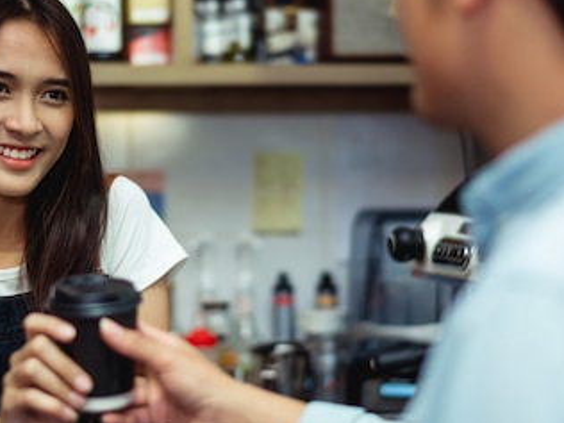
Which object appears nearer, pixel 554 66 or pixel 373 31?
pixel 554 66

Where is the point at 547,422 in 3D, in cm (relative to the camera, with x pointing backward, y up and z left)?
(-71, -11, -14)

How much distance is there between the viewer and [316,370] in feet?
9.85

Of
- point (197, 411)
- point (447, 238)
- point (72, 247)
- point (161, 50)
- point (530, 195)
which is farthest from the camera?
point (161, 50)

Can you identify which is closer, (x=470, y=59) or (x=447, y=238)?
(x=470, y=59)

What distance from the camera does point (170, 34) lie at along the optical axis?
2810 mm

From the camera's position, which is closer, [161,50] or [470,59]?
[470,59]

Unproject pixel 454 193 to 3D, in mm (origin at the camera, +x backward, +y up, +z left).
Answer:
(-2422, 32, -307)

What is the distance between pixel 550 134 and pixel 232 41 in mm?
2113

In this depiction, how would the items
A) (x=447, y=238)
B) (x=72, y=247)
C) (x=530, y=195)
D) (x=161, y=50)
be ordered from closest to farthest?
(x=530, y=195) < (x=72, y=247) < (x=447, y=238) < (x=161, y=50)

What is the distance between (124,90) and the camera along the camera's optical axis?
117 inches

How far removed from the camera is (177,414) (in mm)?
1281

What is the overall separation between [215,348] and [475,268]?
3.01ft

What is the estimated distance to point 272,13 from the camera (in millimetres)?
2959

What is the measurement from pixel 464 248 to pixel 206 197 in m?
1.02

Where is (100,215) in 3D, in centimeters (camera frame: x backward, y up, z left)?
(-185, 0, 25)

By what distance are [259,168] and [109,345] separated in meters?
1.99

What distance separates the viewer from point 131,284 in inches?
49.4

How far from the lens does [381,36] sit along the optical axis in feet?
9.68

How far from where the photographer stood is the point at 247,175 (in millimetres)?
3157

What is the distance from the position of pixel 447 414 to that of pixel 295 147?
8.06ft

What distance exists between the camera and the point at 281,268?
3185 millimetres

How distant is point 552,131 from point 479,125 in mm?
81
